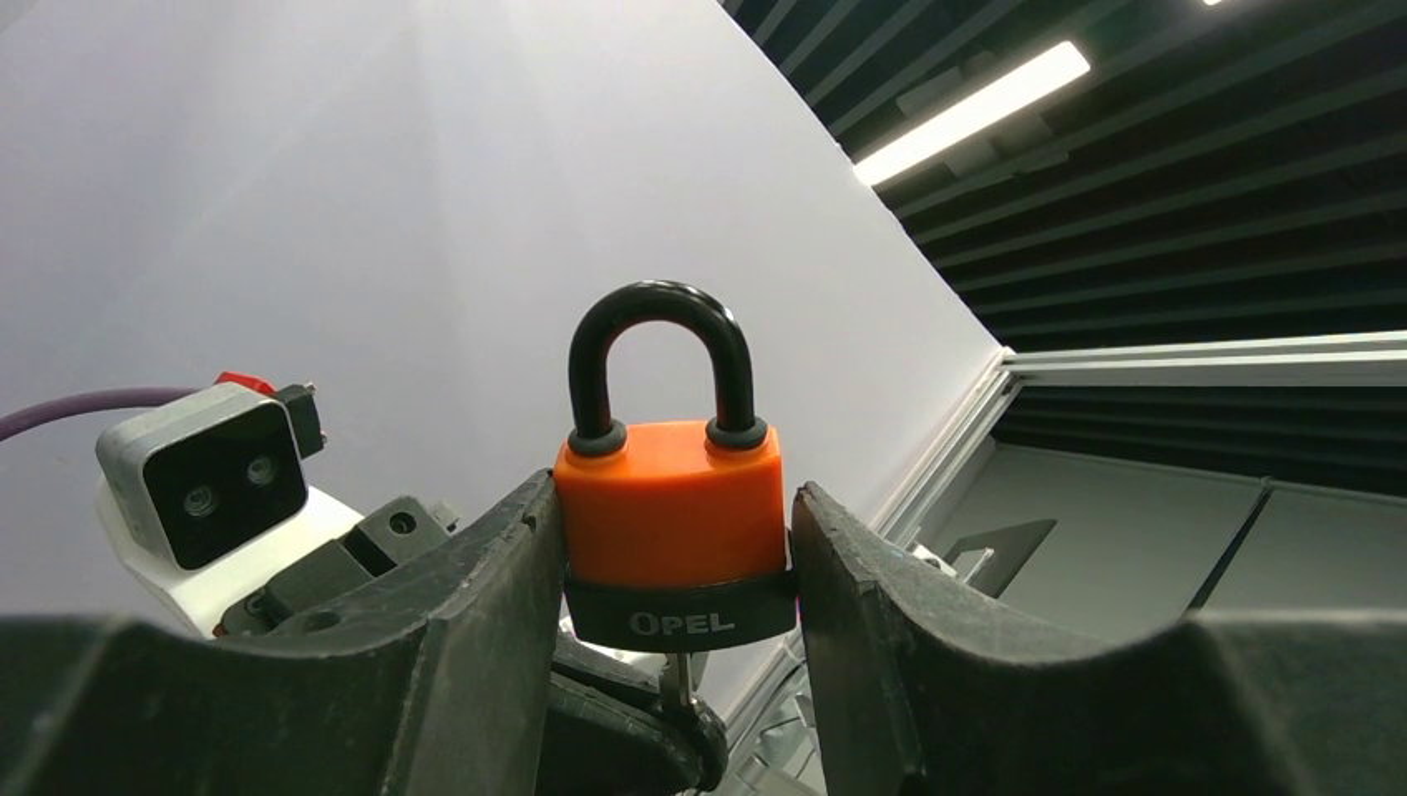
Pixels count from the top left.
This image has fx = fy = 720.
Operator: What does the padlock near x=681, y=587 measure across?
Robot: 4 cm
